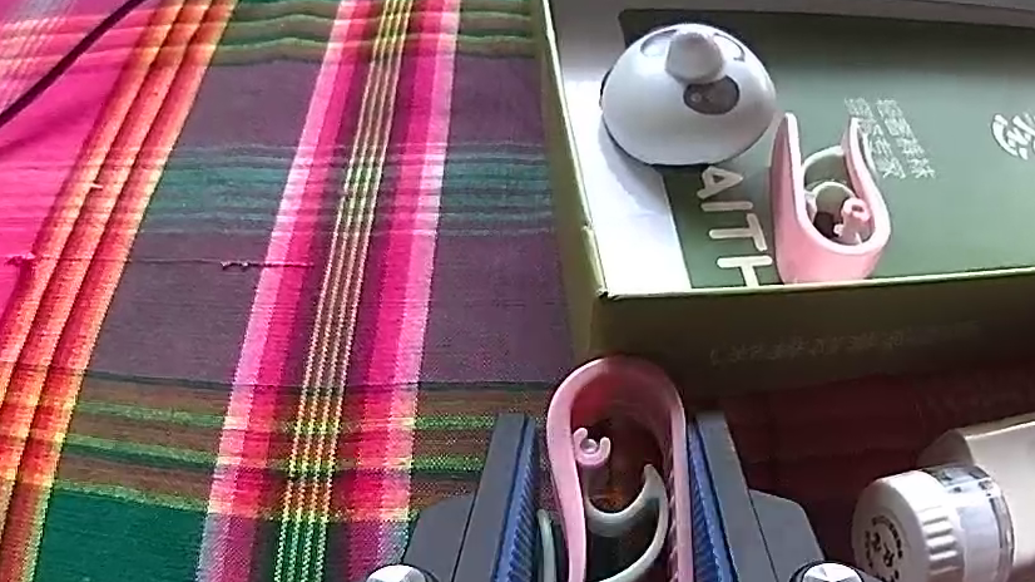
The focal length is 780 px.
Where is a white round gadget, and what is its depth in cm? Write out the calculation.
Location: (691, 94)
Edges: (602, 94), (774, 94)
Apparent span = 774 - 602 = 172 px
Real span ≈ 4.3 cm
Distance from the camera = focal length · real span / apparent span = 780 · 4.3 / 172 = 19.5 cm
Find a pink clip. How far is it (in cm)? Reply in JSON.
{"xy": [830, 218], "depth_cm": 16.6}
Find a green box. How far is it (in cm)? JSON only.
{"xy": [955, 275], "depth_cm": 12.7}
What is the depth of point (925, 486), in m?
0.12
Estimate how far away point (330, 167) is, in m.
0.18
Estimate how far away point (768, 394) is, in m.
0.15
